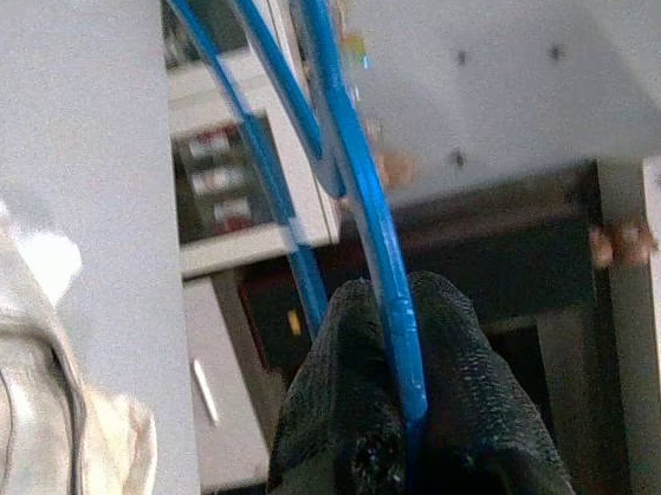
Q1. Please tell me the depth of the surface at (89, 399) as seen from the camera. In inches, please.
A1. 10.5 inches

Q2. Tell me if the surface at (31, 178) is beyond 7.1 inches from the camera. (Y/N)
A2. Y

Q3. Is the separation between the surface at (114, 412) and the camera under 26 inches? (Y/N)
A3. Y

